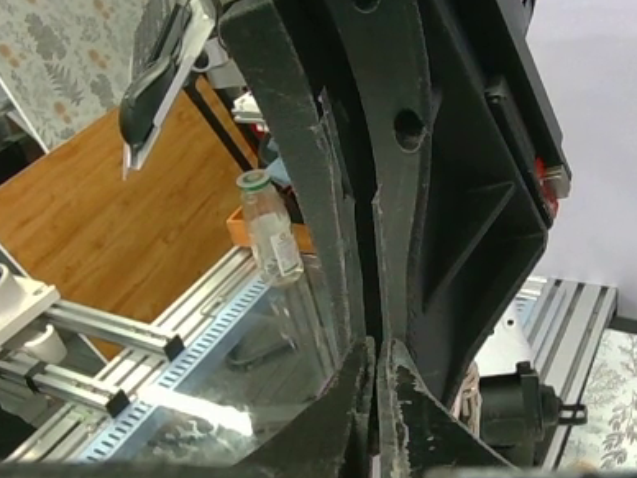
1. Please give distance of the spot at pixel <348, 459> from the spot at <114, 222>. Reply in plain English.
Between the spot at pixel <348, 459> and the spot at <114, 222>, the distance is 7.2 ft.
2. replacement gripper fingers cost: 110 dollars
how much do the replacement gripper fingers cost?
110 dollars
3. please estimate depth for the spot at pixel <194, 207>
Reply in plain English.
In this image, the depth of the spot at pixel <194, 207> is roughly 8.0 ft.
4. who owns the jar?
can't tell from the photo
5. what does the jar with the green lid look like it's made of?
it looks like it's made of clear glass.
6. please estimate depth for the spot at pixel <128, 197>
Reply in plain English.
In camera coordinates, the spot at pixel <128, 197> has a depth of 7.3 ft.
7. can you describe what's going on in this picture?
a big dark gripper with scuffed fingers fills the middle of the view, seen from close up. behind it there are metal rails, a shiny see-through surface and a jar, with a brown wood-look surface to the left. patterned wallpaper-like areas show in the top left and bottom right corners.
